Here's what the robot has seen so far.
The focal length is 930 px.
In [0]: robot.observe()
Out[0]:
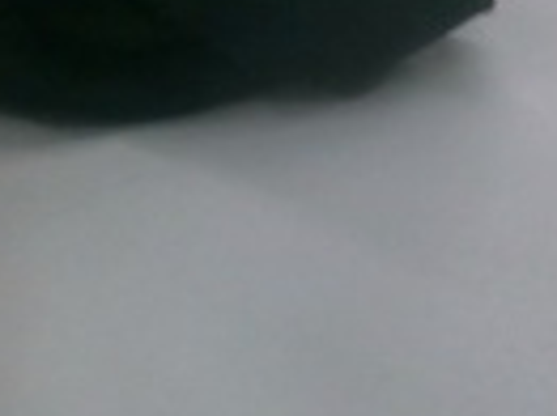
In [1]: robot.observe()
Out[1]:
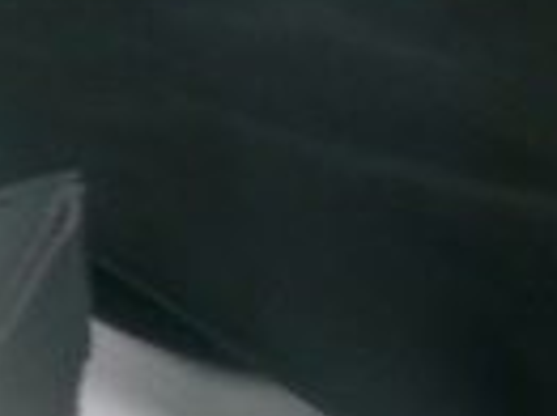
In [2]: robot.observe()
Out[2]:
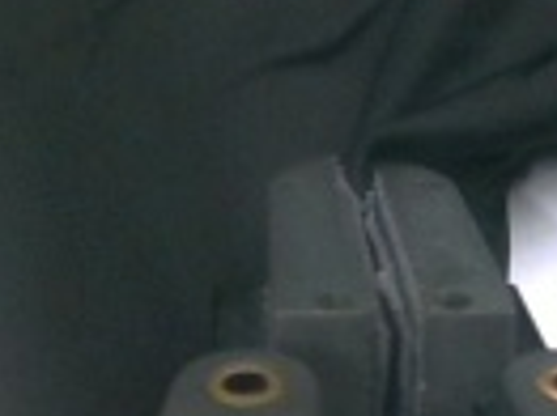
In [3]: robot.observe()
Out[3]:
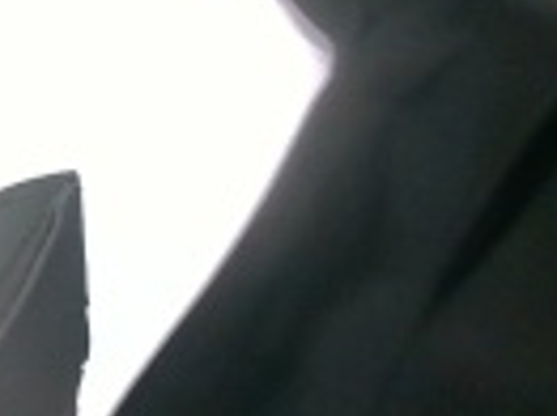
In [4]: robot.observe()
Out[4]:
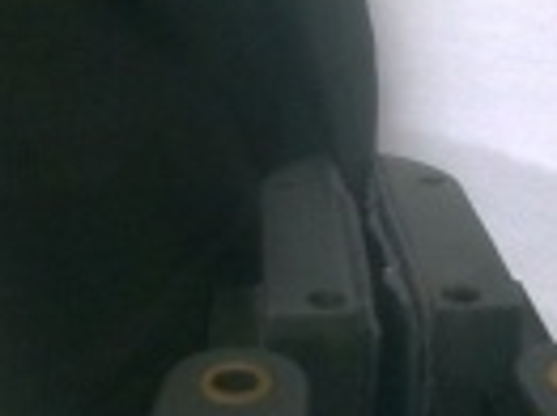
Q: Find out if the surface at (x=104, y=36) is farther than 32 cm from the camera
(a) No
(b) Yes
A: (a)
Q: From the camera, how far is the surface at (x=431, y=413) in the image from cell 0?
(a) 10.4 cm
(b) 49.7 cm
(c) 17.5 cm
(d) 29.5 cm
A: (c)
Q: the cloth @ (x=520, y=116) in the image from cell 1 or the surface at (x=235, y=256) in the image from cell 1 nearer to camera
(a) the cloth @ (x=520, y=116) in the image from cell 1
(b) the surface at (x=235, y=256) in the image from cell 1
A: (b)
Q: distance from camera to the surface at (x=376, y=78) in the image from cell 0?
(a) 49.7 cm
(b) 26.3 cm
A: (b)
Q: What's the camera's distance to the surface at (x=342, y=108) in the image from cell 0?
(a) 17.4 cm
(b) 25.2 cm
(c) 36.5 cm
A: (b)
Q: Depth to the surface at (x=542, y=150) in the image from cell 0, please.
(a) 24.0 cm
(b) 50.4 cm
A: (a)
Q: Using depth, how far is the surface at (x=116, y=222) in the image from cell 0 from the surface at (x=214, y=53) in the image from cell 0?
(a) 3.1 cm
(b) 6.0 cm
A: (b)
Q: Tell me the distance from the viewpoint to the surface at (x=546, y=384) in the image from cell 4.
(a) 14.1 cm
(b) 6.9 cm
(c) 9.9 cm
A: (b)
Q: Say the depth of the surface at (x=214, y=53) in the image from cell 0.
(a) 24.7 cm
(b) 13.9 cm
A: (a)
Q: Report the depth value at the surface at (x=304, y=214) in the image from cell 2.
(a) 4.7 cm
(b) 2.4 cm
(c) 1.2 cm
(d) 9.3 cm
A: (d)
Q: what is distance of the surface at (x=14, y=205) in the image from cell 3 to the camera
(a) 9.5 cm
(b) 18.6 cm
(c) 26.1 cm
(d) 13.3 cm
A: (a)
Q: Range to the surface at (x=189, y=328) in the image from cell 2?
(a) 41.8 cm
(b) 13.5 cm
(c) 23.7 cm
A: (b)
